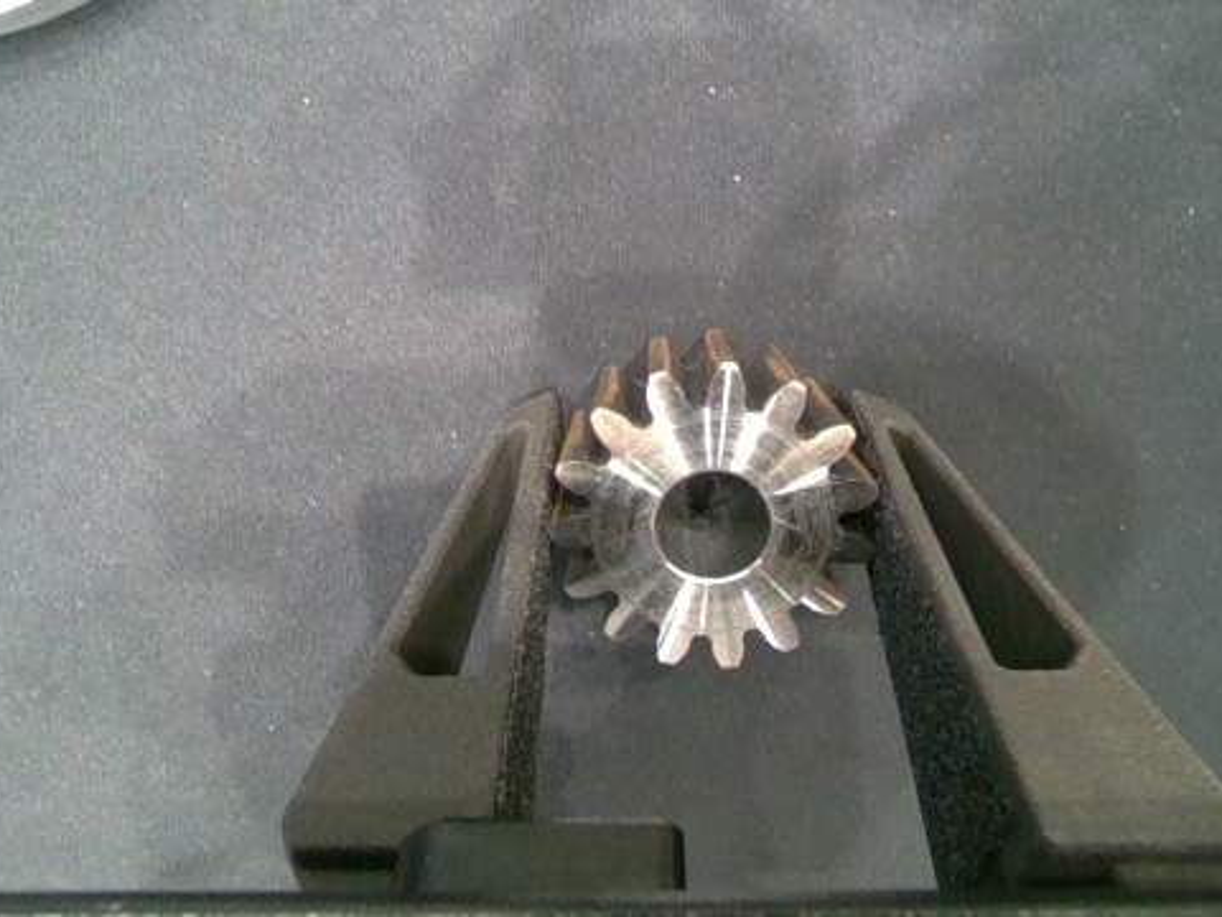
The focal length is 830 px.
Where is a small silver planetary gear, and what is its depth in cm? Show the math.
Pixel: (716, 482)
Endpoints: (561, 460), (840, 539)
Apparent size = √((840 − 561)² + (539 − 460)²) = 290 px
Actual size ≈ 3.8 cm
Depth = focal length × actual size / apparent size = 830 × 3.8 / 290 = 10.9 cm
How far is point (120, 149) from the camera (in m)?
0.118
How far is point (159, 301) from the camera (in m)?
0.125
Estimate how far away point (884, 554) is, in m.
0.102
